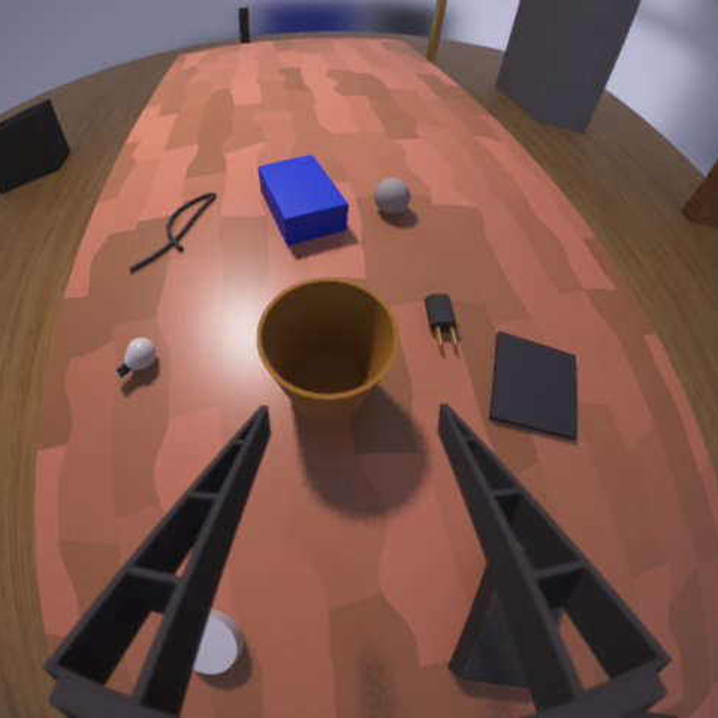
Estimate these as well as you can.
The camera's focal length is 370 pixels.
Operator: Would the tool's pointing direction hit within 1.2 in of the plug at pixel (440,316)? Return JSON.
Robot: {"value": false}
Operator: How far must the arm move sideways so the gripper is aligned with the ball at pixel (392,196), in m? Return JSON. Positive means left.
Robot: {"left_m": -0.041}
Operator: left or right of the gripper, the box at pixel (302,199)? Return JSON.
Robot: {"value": "left"}
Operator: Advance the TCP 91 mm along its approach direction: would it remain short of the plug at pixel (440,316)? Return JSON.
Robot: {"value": true}
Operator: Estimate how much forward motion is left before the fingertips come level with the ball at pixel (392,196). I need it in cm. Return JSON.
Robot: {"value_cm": 27.6}
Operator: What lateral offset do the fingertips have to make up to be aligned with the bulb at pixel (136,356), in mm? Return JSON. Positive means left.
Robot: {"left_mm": 173}
